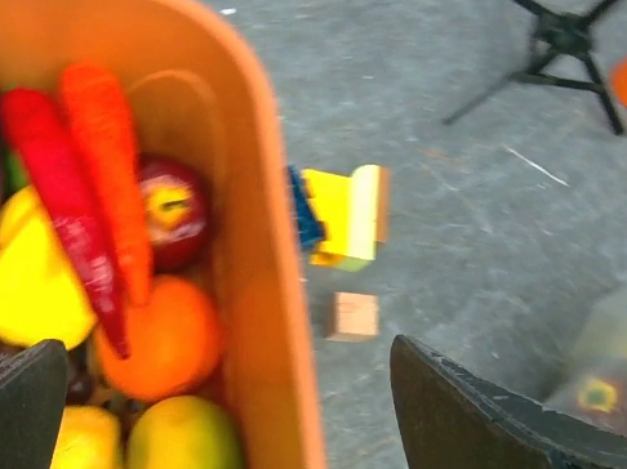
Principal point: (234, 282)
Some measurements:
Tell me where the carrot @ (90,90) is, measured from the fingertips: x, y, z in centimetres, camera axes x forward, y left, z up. (15.4, 7.6, 12.3)
